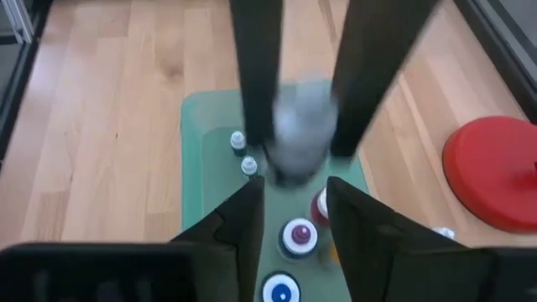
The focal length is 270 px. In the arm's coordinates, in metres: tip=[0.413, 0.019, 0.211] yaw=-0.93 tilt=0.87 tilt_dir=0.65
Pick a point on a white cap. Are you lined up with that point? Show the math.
White cap: at (248, 164)
Spot straight below the gripper: (294, 197)
Offset right in the picture ~ -0.035 m
Offset up in the picture ~ 0.101 m
Picture right, in the arm's axes = (cos(yaw), sin(yaw)) = (cos(-0.93), sin(-0.93)) = (0.598, -0.802)
Picture up, in the arm's axes = (-sin(yaw), cos(yaw)) = (0.802, 0.598)
Move = offset right * picture right + offset up * picture up = -0.035 * (0.598, -0.802) + 0.101 * (0.802, 0.598) = (0.060, 0.088) m
New position = tip + move = (0.413, 0.019) + (0.060, 0.088) = (0.473, 0.107) m
Distance to move = sqrt(0.060**2 + 0.088**2) = 0.107 m
Lined up (within 0.02 m)? 0.107 >= 0.02, so no
